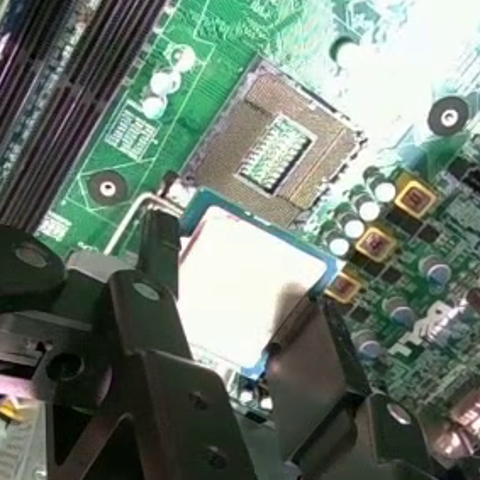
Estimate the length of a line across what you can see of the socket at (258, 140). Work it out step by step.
Real size ≈ 3.8 cm
Edge pixels: (222, 116), (323, 184)
Size in pixels = √((323 − 222)² + (184 − 116)²) = 122 px
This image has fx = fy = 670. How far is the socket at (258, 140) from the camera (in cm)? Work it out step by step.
Depth = focal length × real size ÷ size in pixels = 670 × 3.8 ÷ 122 = 20.9 cm
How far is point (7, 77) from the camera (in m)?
0.19
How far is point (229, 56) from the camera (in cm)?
19.1
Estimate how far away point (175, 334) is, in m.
0.11
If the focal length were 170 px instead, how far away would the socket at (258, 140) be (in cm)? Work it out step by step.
Depth = focal length × real size ÷ size in pixels = 170 × 3.8 ÷ 122 = 5.3 cm
